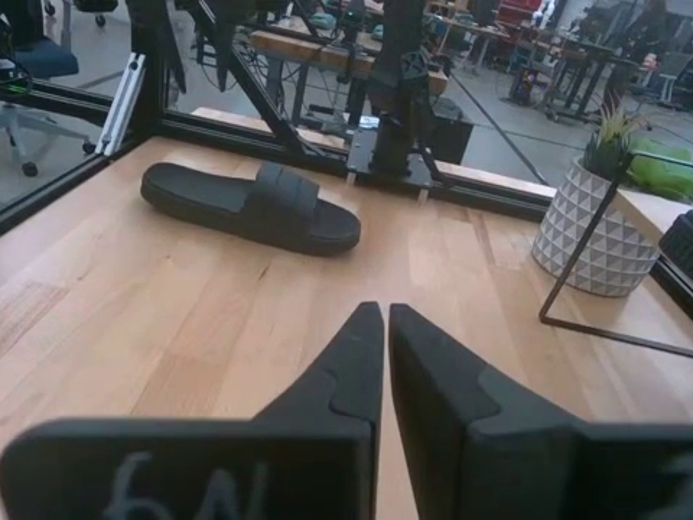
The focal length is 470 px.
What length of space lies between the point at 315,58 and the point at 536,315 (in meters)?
1.543

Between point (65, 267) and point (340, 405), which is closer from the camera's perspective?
point (340, 405)

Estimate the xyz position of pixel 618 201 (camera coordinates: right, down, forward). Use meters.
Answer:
(0.229, -0.049, 0.399)

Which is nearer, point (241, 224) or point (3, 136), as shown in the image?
point (241, 224)

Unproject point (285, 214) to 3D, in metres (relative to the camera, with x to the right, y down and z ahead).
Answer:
(-0.061, -0.045, 0.465)

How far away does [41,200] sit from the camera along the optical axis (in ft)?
1.484

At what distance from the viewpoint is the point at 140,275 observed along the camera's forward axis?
0.392 m

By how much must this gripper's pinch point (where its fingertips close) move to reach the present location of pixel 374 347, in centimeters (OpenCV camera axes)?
(-0.3, -0.3, -2.3)

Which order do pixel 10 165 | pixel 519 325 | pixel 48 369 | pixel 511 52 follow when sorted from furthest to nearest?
pixel 511 52 → pixel 10 165 → pixel 519 325 → pixel 48 369

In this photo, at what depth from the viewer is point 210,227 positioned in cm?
48.3

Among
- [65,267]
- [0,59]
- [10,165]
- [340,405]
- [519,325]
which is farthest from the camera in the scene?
[10,165]

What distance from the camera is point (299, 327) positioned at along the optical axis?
0.382 m

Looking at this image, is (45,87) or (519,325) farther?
(45,87)

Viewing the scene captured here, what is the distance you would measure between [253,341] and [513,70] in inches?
187.80

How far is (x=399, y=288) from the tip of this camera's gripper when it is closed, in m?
0.360

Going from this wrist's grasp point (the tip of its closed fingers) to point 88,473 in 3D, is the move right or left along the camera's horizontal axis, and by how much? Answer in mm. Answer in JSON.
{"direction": "left", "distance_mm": 27}

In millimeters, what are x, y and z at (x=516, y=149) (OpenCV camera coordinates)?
(1322, -863, 3704)

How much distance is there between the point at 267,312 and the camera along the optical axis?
0.388 metres

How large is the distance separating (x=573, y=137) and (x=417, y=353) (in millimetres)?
4738

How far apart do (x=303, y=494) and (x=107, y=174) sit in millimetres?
584

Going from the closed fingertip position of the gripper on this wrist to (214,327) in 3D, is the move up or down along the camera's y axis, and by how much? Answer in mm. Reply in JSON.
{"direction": "down", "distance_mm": 33}

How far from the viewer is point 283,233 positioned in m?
0.471

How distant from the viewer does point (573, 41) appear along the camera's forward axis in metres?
4.312

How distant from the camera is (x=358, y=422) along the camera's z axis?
6.1 centimetres

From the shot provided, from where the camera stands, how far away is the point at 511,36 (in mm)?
4336

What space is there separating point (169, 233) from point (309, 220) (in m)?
0.138

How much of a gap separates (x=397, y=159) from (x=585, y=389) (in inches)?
15.62
